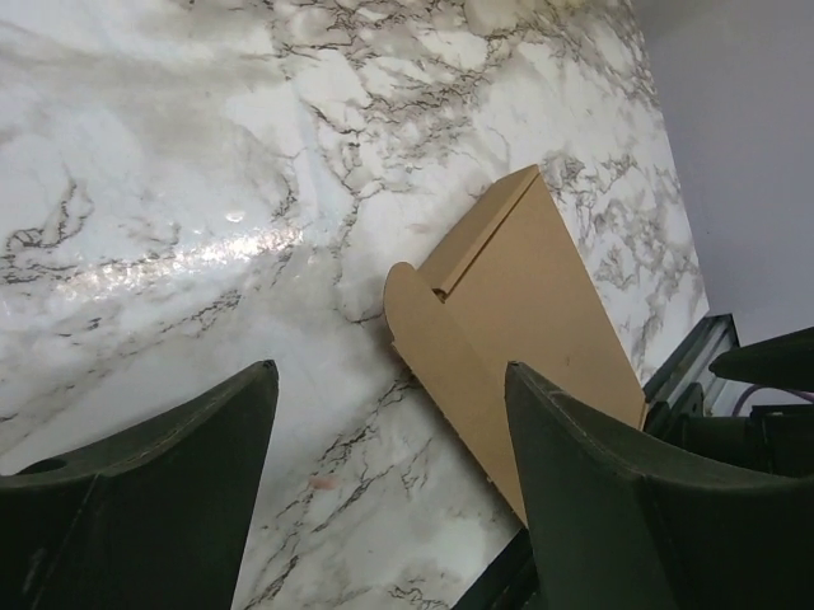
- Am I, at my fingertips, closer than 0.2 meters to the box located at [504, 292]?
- Yep.
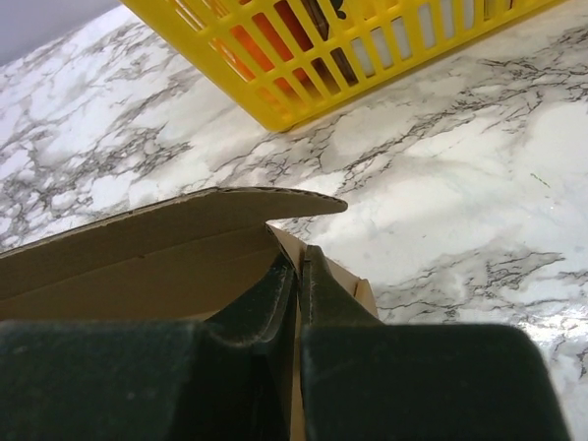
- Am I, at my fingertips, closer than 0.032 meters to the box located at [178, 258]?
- Nope.
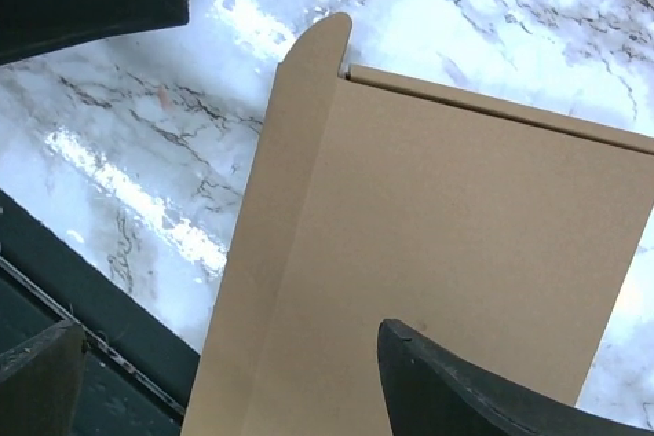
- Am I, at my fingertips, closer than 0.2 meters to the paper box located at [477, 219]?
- Yep.
